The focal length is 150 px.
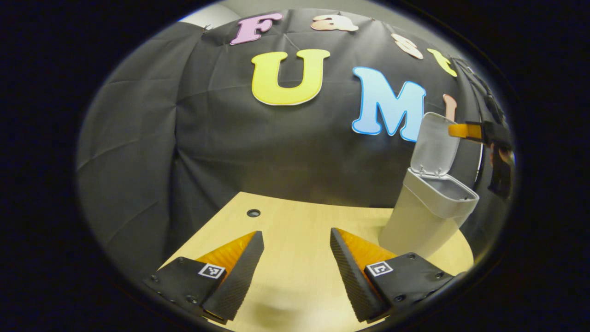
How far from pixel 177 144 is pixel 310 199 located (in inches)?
33.22

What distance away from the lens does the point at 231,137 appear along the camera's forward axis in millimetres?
599

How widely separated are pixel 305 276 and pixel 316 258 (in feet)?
0.26

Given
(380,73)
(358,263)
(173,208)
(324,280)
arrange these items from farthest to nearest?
(173,208) → (380,73) → (324,280) → (358,263)

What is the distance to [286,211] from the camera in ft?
1.94

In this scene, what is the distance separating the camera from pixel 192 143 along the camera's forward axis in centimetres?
65.0

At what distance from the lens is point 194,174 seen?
715 mm

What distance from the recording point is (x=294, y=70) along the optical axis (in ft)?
1.52

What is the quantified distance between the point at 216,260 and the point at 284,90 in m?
0.60

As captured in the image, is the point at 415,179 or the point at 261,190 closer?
the point at 415,179

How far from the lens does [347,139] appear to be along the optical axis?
0.52 metres

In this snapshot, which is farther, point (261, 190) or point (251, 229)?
point (261, 190)

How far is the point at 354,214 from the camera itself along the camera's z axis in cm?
58.9

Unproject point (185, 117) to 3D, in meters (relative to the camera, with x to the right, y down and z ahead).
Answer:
(-0.605, -0.330, 0.605)

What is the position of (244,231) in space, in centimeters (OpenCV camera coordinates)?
(-17.5, 24.3, 45.5)

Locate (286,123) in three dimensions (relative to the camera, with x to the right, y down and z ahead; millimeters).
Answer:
(-31, -205, 543)

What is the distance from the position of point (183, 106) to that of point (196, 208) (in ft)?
2.37

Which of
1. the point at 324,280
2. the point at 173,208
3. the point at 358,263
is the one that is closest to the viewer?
the point at 358,263

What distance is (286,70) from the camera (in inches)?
18.43

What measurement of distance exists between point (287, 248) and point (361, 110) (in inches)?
23.72

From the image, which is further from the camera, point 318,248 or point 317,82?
point 317,82

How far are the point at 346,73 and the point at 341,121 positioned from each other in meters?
0.24

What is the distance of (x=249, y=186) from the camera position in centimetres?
67.6
